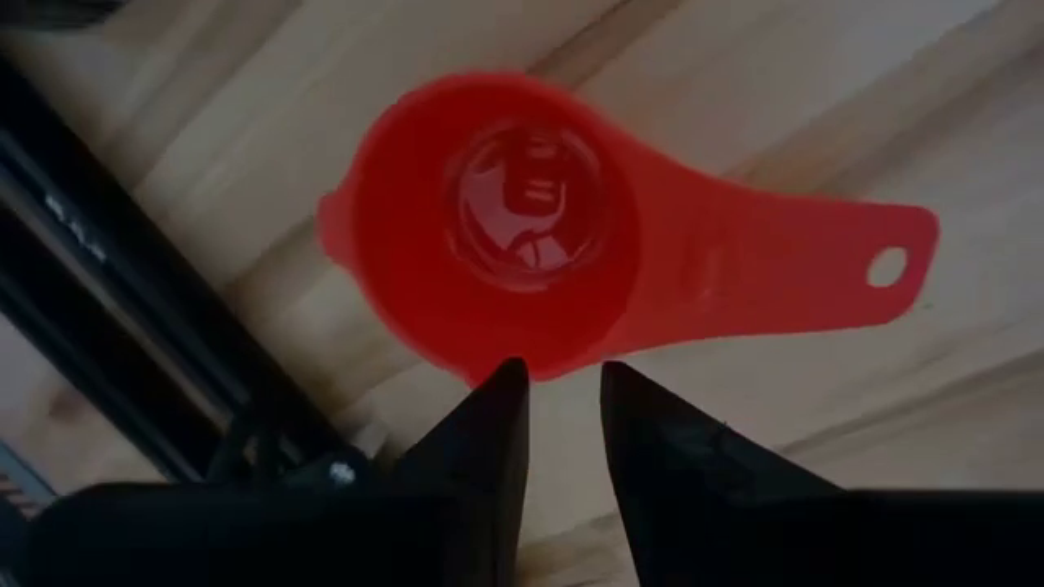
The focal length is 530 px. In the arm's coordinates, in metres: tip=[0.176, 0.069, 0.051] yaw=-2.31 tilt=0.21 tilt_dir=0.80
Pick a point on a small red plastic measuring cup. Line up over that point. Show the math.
Small red plastic measuring cup: pixel (539, 245)
Spot straight below the gripper: (602, 286)
Gap right in the picture: about -0.020 m
Gap up in the picture: about 0.016 m
Picture right, in the arm's axes = (cos(yaw), sin(yaw)) = (cos(-2.31), sin(-2.31)) = (-0.674, -0.739)
Picture up, in the arm's axes = (-sin(yaw), cos(yaw)) = (0.739, -0.674)
Move = gap right * picture right + gap up * picture up = -0.020 * (-0.674, -0.739) + 0.016 * (0.739, -0.674) = (0.025, 0.004) m
Goal = tip + move = (0.176, 0.069) + (0.025, 0.004) = (0.201, 0.073) m
Distance to move = sqrt(0.025^2 + 0.004^2) = 0.025 m
Lined up before the move (within 0.02 m)? 0.025 >= 0.02, so no
